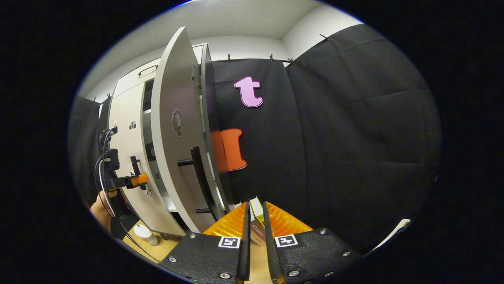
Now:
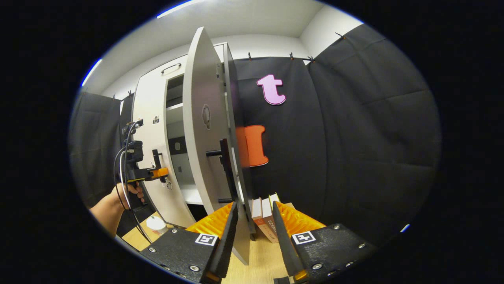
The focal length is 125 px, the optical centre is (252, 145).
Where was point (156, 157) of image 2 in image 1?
[135, 164]
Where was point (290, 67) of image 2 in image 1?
[269, 69]
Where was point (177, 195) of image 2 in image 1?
[159, 201]
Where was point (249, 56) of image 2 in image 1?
[228, 57]
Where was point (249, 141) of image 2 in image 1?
[226, 144]
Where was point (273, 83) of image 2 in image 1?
[251, 85]
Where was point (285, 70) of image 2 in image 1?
[264, 71]
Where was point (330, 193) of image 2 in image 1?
[312, 193]
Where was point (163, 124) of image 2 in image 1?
[140, 129]
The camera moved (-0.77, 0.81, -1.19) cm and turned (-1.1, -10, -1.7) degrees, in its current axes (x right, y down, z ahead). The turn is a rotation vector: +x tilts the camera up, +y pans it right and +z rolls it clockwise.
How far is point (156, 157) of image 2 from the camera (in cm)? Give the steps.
Match in image 1: (135, 164)
Lens distortion: too large to triangulate
Depth ≈ 35.1 cm
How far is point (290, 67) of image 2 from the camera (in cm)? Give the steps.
Match in image 1: (269, 69)
Lens distortion: too large to triangulate
Depth ≈ 79.0 cm
